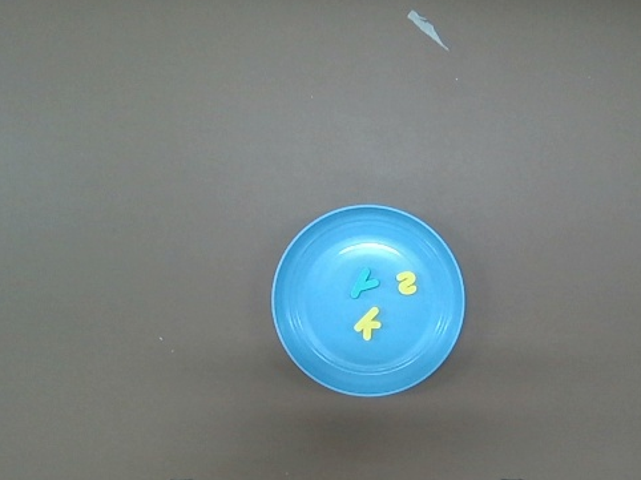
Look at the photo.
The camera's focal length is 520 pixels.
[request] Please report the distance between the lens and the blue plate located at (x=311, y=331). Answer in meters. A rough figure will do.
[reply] I'd estimate 0.54m.
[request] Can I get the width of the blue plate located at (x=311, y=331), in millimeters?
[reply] Maybe 197mm.
